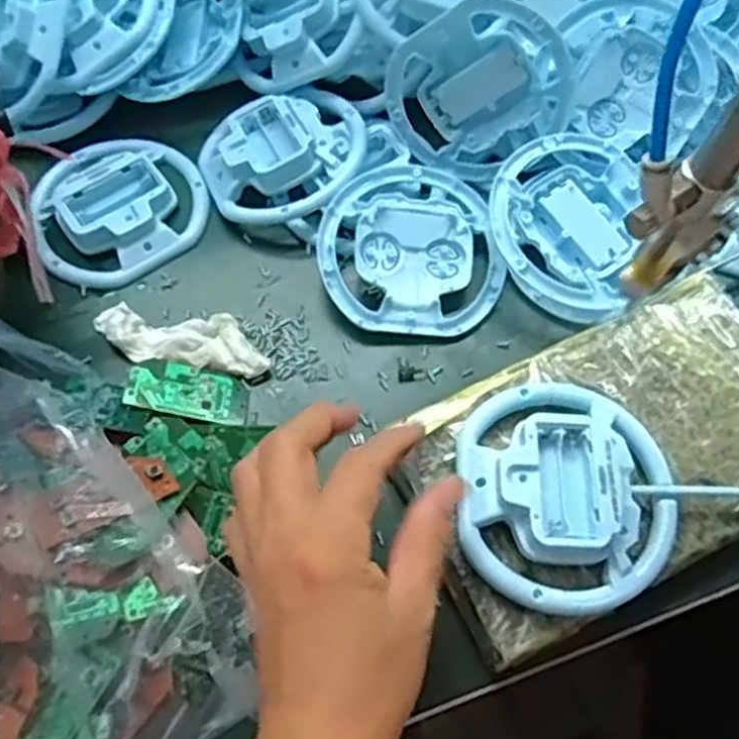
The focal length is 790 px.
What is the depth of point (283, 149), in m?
0.45
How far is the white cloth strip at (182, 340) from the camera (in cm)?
42.3
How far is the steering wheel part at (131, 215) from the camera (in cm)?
46.3
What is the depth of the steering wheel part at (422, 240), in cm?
44.3
